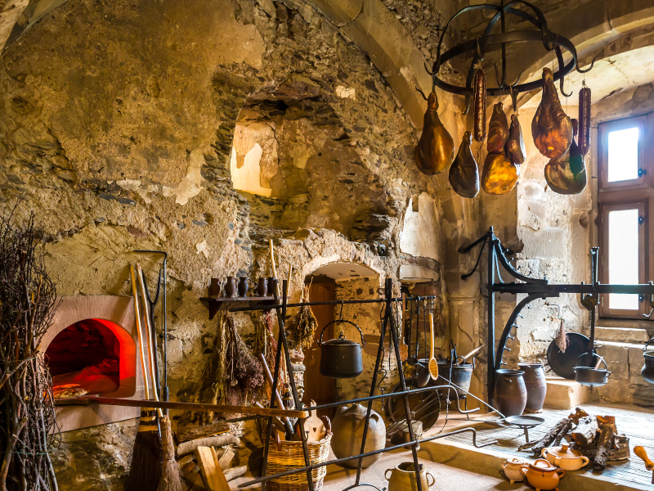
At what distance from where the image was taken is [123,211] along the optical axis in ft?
9.83

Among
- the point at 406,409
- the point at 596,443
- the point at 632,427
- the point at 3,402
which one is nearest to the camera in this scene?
the point at 3,402

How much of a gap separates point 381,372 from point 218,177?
2.39 meters

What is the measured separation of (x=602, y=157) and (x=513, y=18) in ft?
6.74

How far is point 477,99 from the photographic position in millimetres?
2622

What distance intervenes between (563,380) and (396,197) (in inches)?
107

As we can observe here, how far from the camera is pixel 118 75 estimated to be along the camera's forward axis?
3.00 meters

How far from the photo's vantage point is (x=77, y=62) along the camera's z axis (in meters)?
2.85

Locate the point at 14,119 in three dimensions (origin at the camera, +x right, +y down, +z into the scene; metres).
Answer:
(-1.64, -0.66, 2.66)

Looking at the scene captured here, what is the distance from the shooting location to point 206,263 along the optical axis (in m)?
3.37

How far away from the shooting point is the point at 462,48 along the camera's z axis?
2.93 meters

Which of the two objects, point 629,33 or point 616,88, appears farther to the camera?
point 616,88

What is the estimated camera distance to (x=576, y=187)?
10.6 feet

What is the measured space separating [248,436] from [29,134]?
2.38 metres

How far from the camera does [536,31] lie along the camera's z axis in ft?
8.89

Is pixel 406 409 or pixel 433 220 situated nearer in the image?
pixel 406 409

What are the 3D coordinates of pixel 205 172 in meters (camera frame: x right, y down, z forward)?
(-0.83, -0.50, 3.42)

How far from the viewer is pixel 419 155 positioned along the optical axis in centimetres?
322

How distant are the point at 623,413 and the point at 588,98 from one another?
3632mm

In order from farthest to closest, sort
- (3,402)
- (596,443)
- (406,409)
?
1. (596,443)
2. (406,409)
3. (3,402)

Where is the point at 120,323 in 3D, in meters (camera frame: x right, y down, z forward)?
(-1.21, 0.46, 2.96)

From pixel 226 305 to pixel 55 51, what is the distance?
182 cm
